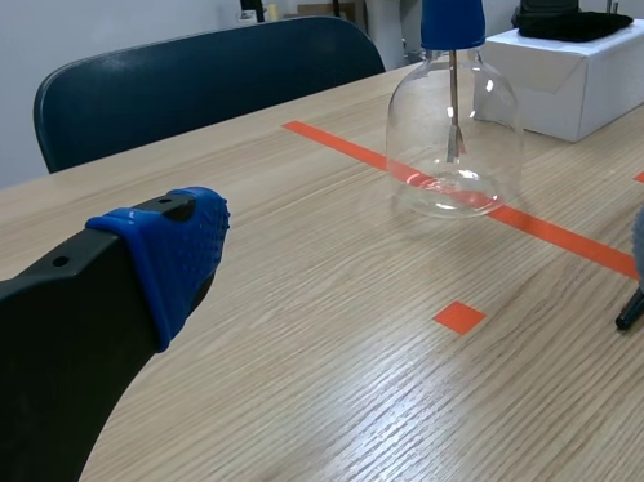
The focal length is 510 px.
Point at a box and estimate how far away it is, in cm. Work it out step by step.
Position in the image: (573, 86)
Endpoints: (574, 44), (581, 138)
Apparent size = √((581 - 574)² + (138 - 44)²) = 94 px
Real size ≈ 8.0 cm
Depth = focal length × real size / apparent size = 510 × 8.0 / 94 = 43.4 cm
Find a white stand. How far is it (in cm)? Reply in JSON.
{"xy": [383, 9], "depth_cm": 241.0}
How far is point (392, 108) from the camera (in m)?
0.323
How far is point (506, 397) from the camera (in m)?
0.214
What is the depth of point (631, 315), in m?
0.242
